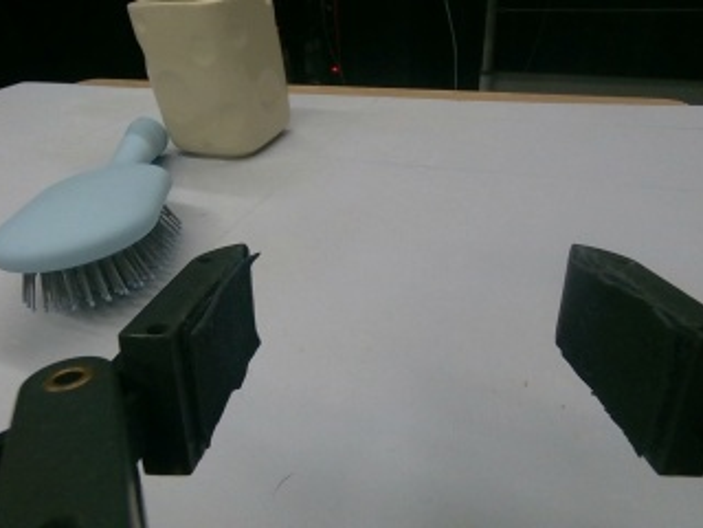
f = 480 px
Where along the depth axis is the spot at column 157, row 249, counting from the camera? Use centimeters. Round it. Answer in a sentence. Seen from the camera, the spot at column 157, row 249 lies at a depth of 25 centimeters.
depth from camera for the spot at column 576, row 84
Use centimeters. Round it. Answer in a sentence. The spot at column 576, row 84 has a depth from the camera of 146 centimeters.
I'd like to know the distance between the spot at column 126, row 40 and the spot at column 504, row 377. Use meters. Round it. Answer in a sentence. From the spot at column 126, row 40 to the spot at column 504, row 377 it is 1.21 meters.
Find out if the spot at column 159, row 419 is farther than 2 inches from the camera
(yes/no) Yes.
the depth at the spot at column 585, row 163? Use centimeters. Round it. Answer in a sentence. In this image, the depth of the spot at column 585, row 163 is roughly 30 centimeters.
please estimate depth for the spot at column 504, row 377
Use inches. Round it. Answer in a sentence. The camera sees the spot at column 504, row 377 at a depth of 7 inches.
